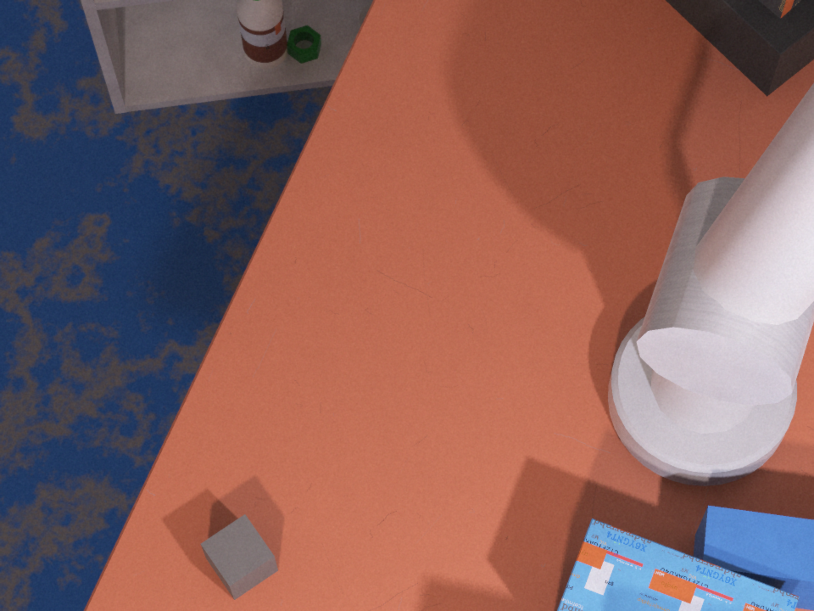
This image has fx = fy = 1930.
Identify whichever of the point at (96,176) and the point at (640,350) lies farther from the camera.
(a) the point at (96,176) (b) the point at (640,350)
a
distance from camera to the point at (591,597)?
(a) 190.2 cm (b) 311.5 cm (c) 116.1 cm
c
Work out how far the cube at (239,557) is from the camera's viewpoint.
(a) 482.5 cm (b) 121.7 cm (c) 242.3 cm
b
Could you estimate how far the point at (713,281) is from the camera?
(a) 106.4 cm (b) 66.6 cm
a
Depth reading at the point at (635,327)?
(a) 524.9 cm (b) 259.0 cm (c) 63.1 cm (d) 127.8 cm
d
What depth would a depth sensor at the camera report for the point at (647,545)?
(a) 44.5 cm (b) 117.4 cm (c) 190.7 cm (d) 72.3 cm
b
